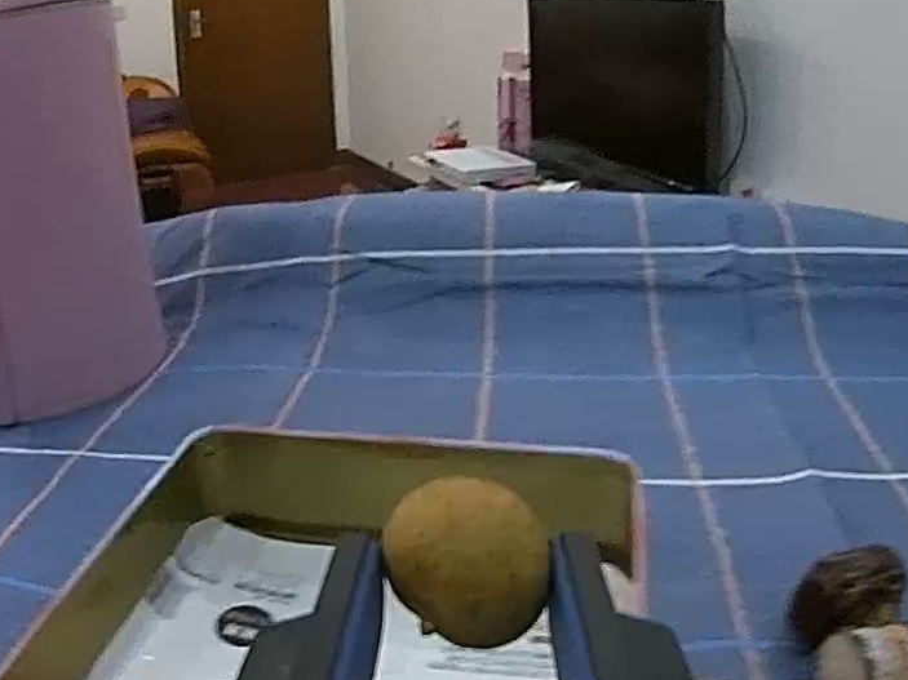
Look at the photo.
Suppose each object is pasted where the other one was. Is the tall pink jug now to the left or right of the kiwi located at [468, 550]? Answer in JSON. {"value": "right"}
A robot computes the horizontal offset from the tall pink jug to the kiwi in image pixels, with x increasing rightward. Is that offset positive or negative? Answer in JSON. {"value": "positive"}
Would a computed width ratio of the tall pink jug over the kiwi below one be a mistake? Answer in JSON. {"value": "yes"}
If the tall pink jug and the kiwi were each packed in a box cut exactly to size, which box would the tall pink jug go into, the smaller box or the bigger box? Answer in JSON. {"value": "the bigger box"}
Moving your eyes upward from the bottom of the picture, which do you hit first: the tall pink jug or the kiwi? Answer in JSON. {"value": "the kiwi"}
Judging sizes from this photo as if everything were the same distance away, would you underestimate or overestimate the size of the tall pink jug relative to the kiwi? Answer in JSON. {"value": "underestimate"}
